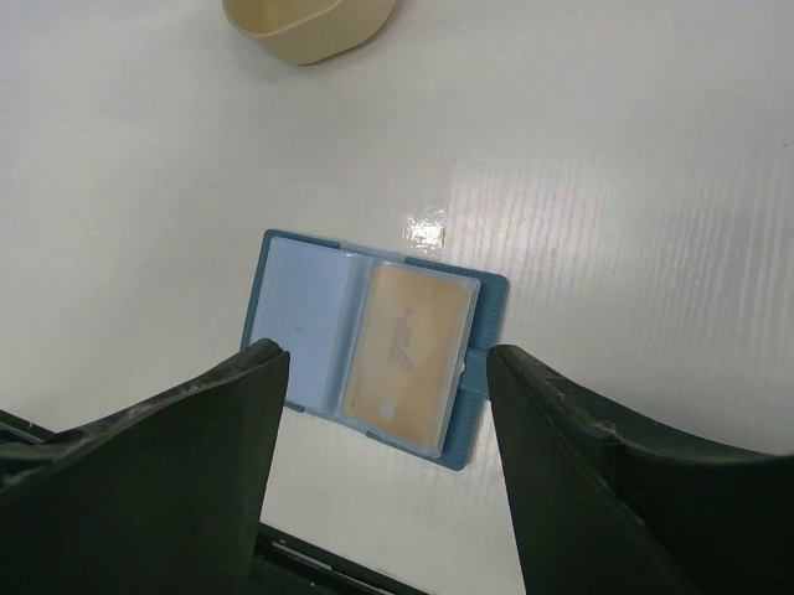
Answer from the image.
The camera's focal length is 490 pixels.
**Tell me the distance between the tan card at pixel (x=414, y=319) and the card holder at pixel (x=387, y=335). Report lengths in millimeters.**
20 millimeters.

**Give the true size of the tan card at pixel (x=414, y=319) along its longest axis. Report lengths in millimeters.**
89 millimeters.

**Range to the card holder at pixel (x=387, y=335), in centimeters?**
27.1 centimeters.

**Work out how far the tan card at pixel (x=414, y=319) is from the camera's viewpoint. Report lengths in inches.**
10.3 inches.

